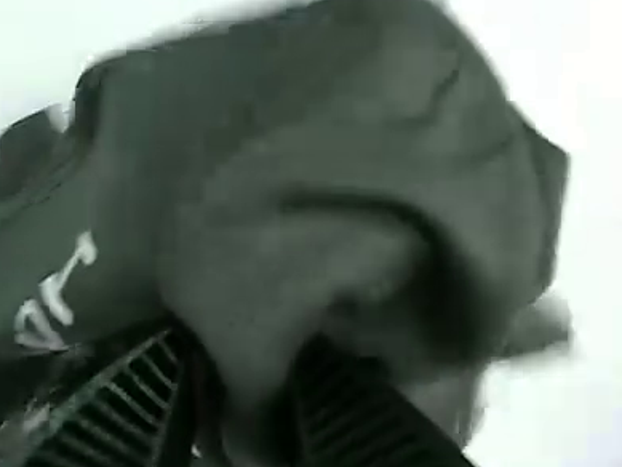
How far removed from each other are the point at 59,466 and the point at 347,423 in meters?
0.039

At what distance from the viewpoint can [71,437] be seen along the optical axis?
9.4 centimetres

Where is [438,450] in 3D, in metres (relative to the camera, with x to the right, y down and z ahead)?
(0.017, 0.028, 0.095)

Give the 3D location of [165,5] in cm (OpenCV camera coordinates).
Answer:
(-7.8, -12.3, 38.6)

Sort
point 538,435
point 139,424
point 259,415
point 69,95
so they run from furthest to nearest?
1. point 69,95
2. point 538,435
3. point 259,415
4. point 139,424

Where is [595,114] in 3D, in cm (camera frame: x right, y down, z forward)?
(13.3, -5.6, 34.4)

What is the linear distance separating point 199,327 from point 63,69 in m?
0.306

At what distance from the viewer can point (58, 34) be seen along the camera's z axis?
0.390 m

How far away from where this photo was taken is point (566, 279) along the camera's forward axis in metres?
0.329

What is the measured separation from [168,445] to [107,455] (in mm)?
11

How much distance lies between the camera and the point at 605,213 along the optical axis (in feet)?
1.094

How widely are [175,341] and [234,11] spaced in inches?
11.52

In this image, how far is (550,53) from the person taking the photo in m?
0.354

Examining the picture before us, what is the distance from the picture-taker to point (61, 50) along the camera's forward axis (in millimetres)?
387

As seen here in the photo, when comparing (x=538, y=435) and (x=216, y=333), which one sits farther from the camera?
(x=538, y=435)

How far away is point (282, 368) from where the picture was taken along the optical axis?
0.395 feet

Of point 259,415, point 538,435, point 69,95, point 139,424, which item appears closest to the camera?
point 139,424

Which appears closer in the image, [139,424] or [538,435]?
[139,424]

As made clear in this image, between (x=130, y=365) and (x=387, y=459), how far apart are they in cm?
4.3

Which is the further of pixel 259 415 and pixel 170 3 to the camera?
pixel 170 3

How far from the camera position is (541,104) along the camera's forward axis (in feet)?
1.143

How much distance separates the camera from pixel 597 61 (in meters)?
0.350

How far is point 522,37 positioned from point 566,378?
16.3 cm
